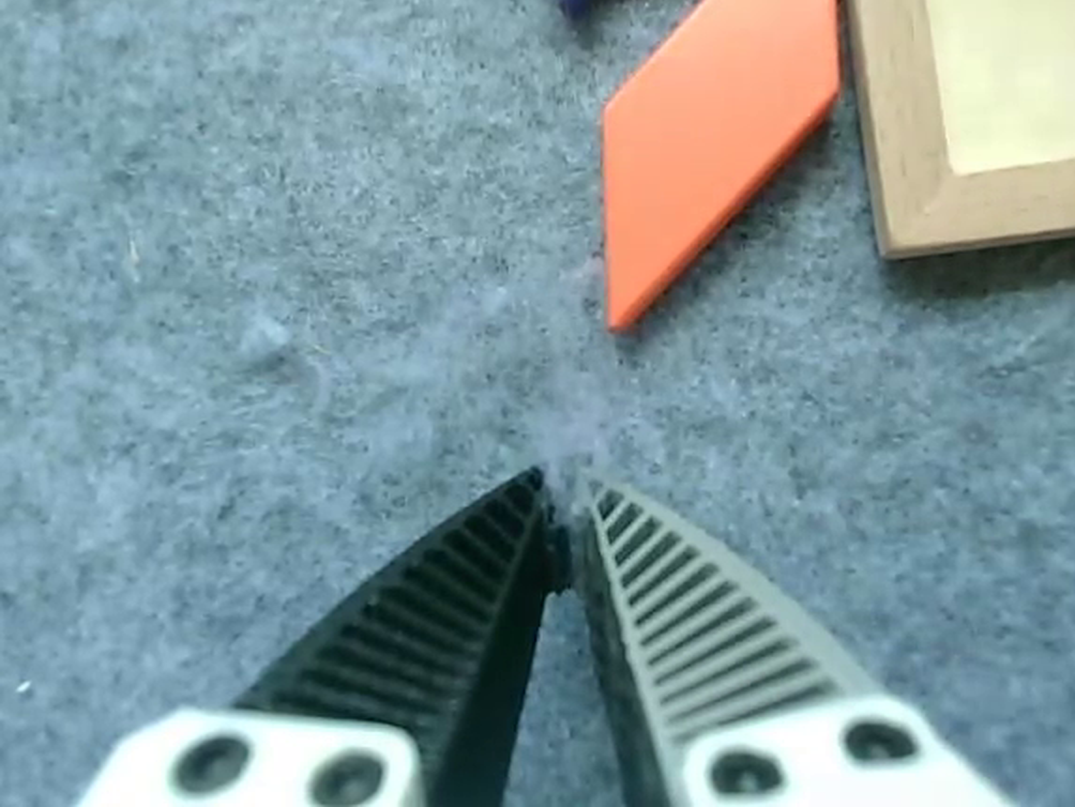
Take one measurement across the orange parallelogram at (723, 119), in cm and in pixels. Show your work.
Physical size ≈ 2.6 cm
Opposite edges: (650, 54), (778, 168)
Apparent size = sqrt((778 - 650)^2 + (168 - 54)^2) = 171 px
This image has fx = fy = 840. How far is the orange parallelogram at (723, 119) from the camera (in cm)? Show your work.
Distance = focal length * physical size / apparent size = 840 * 2.6 / 171 = 12.8 cm
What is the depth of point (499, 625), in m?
0.097
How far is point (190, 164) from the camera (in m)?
0.148
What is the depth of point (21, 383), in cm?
15.0
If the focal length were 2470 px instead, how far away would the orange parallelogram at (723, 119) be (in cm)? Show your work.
Distance = focal length * physical size / apparent size = 2470 * 2.6 / 171 = 37.6 cm
